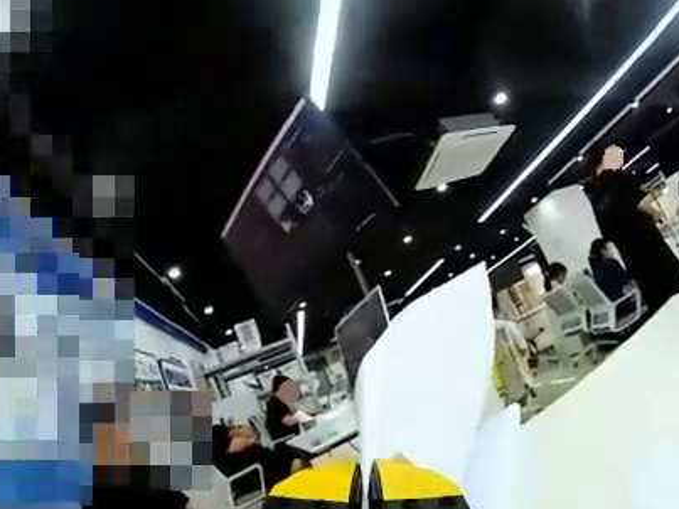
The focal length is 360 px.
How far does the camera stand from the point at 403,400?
131 mm

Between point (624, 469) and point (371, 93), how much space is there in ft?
9.43

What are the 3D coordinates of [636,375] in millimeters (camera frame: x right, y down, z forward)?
(533, 198, 444)

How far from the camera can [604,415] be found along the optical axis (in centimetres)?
38.7

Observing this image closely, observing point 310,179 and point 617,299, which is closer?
point 310,179

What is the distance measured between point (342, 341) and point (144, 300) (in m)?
3.24

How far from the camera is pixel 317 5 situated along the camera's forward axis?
148.4cm

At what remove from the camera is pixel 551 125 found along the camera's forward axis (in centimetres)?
362.7

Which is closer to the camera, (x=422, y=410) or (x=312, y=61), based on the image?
(x=422, y=410)

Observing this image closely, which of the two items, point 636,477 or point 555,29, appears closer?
point 636,477

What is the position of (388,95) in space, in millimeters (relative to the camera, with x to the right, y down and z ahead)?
(381, -1337, 2727)

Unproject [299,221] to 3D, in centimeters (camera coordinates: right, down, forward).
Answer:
(-10.4, -8.6, 91.3)

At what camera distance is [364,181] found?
2.487ft

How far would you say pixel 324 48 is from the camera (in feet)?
5.61

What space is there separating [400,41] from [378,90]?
483 mm

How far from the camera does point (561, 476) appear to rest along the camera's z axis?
0.997 feet

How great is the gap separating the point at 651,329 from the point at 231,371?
16.267 ft

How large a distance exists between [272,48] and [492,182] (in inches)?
141.24

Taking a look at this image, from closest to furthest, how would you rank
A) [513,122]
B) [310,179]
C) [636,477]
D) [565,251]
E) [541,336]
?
[636,477] → [310,179] → [513,122] → [541,336] → [565,251]

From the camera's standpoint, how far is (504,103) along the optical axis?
10.319ft

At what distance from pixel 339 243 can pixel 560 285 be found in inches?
119.04

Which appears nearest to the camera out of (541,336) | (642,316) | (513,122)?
(642,316)

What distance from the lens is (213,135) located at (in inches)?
97.54
